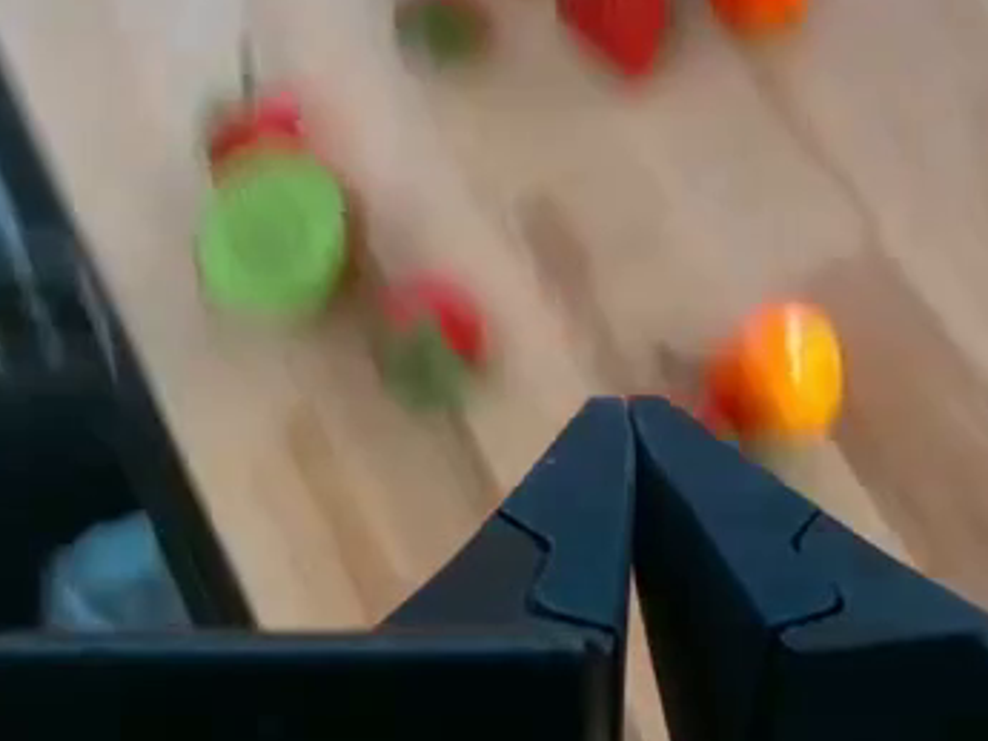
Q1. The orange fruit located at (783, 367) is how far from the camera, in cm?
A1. About 23.0 cm from the camera.

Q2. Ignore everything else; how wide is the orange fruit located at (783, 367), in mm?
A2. roughly 36 mm

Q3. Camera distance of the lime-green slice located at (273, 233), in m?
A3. Maybe 0.267 m.

